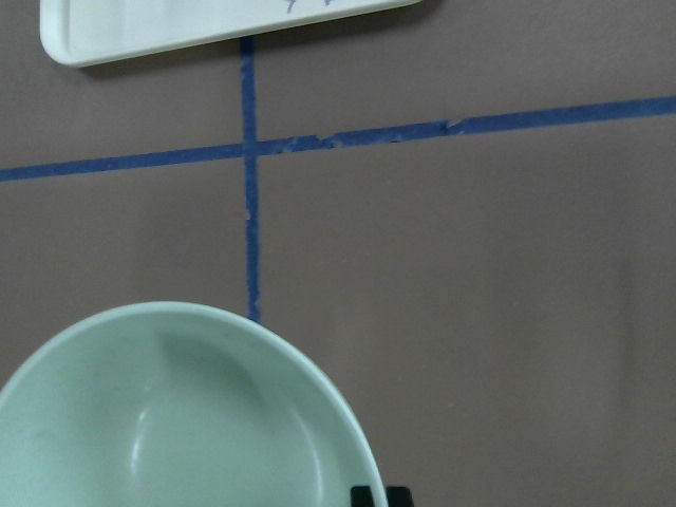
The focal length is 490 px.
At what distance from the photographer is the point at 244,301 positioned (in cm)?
32.5

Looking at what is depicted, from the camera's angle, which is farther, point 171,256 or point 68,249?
point 68,249

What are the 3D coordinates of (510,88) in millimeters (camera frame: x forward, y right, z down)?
(284, 100, -95)

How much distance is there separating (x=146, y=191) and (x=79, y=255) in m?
0.073

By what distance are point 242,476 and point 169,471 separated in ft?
0.098

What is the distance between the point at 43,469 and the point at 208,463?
0.060 meters

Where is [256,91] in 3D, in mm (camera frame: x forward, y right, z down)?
(330, -56, -108)

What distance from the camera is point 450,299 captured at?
0.288 metres

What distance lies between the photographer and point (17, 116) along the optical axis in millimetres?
389

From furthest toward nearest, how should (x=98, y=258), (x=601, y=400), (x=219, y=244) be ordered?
(x=98, y=258) → (x=219, y=244) → (x=601, y=400)

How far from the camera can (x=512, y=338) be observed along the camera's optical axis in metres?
0.277

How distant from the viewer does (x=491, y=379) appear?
279 millimetres

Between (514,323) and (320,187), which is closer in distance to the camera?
(514,323)

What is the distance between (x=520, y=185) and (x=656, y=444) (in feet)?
0.507

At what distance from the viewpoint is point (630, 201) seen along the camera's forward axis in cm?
26.4

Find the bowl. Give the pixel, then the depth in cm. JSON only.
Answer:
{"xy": [170, 412], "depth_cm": 19.4}

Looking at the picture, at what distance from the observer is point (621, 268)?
0.264 meters

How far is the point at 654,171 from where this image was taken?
261 mm
